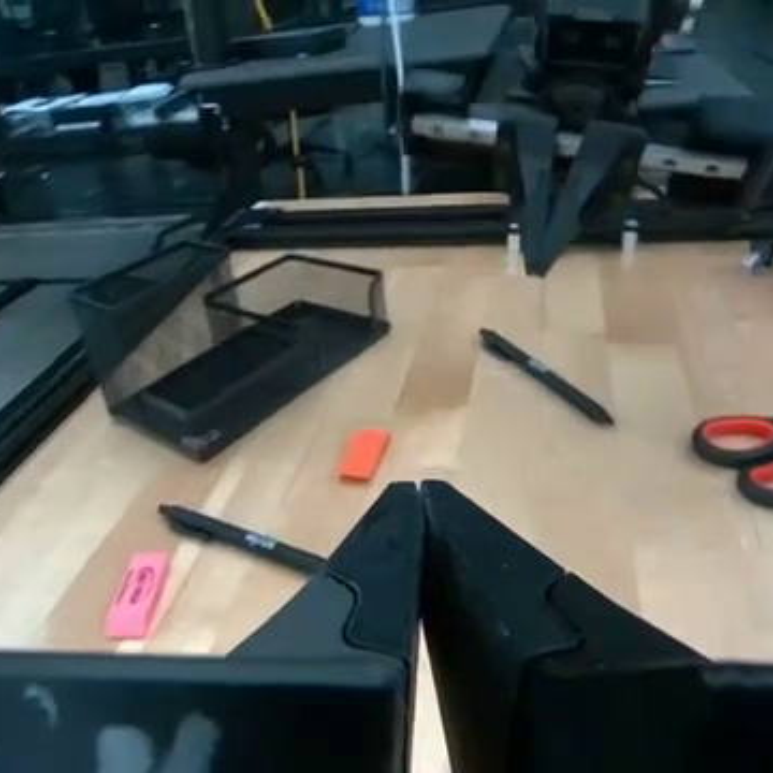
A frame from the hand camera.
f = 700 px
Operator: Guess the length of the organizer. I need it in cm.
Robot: 22.5 cm.
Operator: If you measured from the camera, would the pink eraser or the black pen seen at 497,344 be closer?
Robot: The pink eraser.
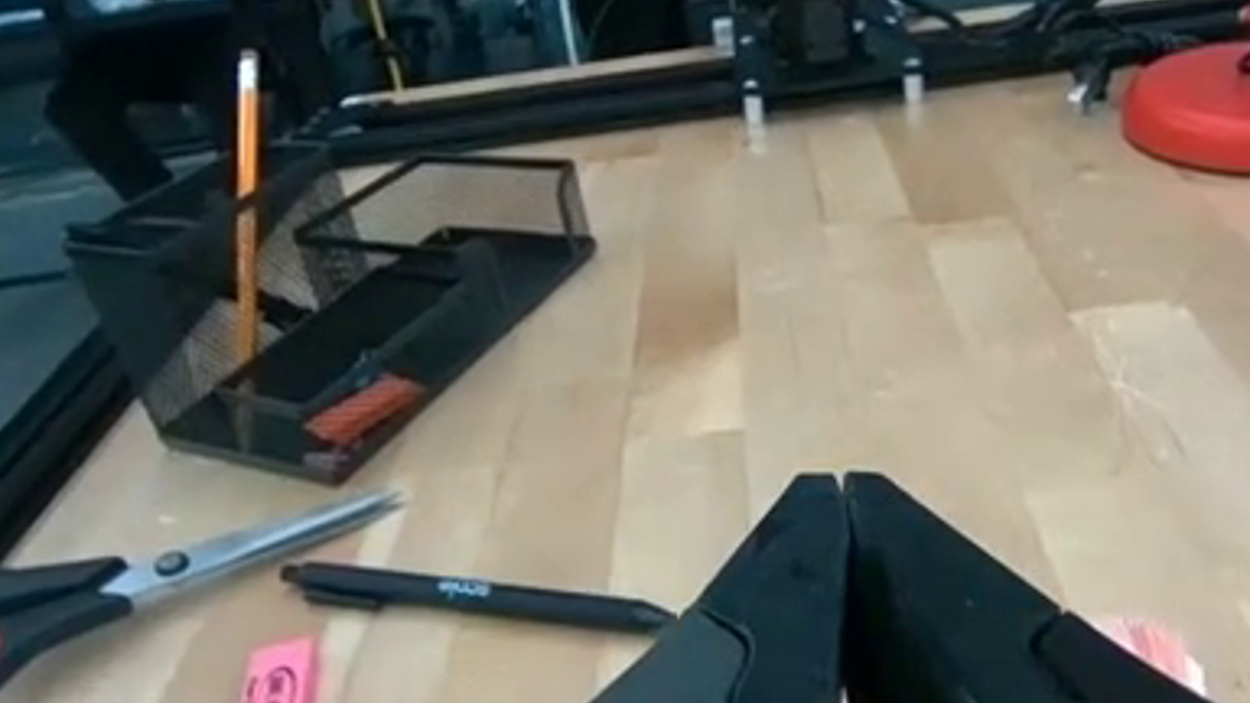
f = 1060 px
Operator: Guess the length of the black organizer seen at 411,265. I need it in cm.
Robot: 22.2 cm.
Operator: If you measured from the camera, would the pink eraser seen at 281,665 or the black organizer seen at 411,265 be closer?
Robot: The pink eraser.
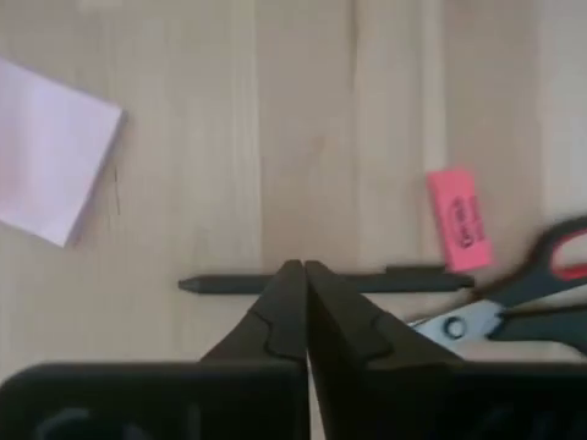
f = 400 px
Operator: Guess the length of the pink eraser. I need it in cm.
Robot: 5.0 cm.
